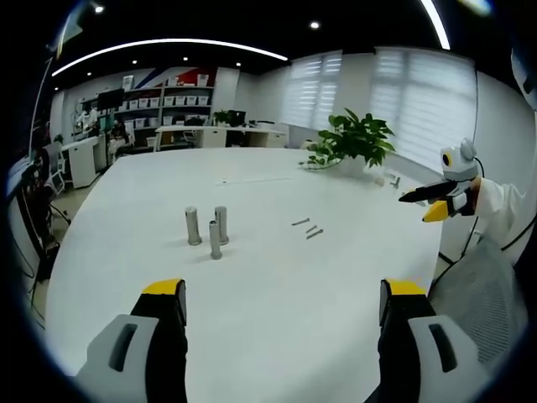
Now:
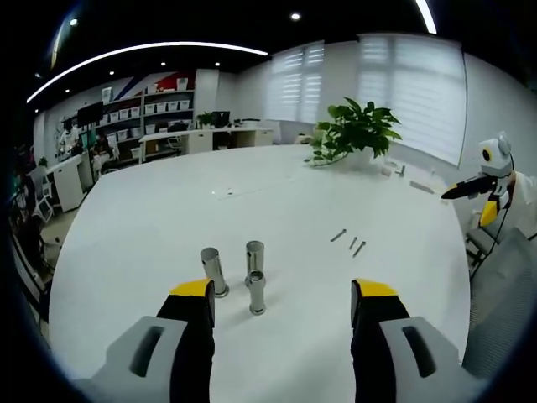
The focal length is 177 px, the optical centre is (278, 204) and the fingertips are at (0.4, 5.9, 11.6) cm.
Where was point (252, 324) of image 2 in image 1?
[209, 264]
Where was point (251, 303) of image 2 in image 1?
[211, 251]
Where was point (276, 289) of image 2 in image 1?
[234, 247]
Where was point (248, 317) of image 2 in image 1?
[207, 259]
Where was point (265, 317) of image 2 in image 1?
[220, 262]
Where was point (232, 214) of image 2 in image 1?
[220, 197]
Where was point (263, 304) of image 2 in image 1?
[218, 251]
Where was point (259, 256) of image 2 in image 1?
[222, 217]
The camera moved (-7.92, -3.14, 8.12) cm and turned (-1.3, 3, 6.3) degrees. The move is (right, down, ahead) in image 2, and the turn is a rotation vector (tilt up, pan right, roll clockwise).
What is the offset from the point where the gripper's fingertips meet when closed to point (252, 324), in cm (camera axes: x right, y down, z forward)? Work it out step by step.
Match in image 1: (209, 264)
Lens distortion: too large to triangulate
Depth by eye ≈ 15.7 cm
Right of the camera ≈ -2.8 cm
Down from the camera ≈ 12.8 cm
From the fingertips = (right, down, depth) - fingertips = (-2.8, 12.8, 15.7) - (0.4, 5.9, 11.6) = (-3.2, 6.9, 4.1) cm
Between the fingers? no
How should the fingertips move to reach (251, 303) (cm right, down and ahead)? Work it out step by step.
Match in image 1: (211, 251)
Lens distortion: too large to triangulate
Depth by eye ≈ 16.6 cm
Right of the camera ≈ -2.9 cm
Down from the camera ≈ 10.5 cm
From the fingertips = (right, down, depth) - fingertips = (-2.9, 10.5, 16.6) - (0.4, 5.9, 11.6) = (-3.3, 4.6, 5.0) cm
Between the fingers? no
